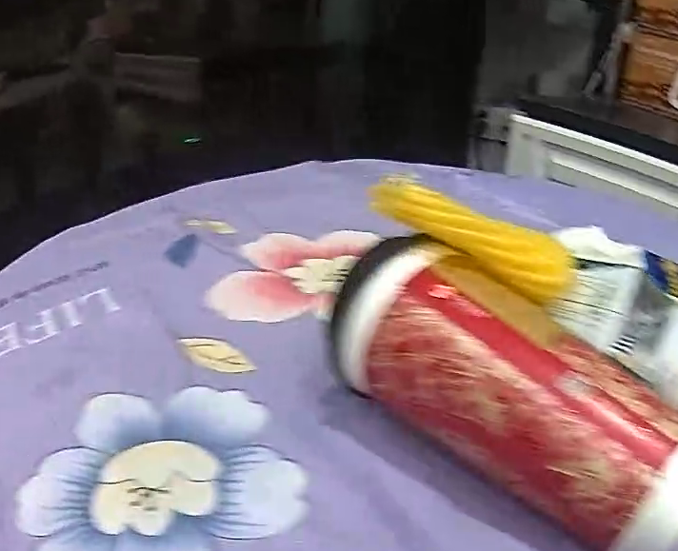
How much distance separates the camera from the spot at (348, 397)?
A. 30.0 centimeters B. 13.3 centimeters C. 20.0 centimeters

A

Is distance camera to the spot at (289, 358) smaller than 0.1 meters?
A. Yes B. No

B

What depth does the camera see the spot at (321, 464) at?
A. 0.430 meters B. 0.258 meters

B

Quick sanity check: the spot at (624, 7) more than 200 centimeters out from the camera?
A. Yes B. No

B

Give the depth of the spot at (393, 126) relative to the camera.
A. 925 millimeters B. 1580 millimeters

B

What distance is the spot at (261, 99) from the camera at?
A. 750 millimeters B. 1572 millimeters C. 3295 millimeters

B

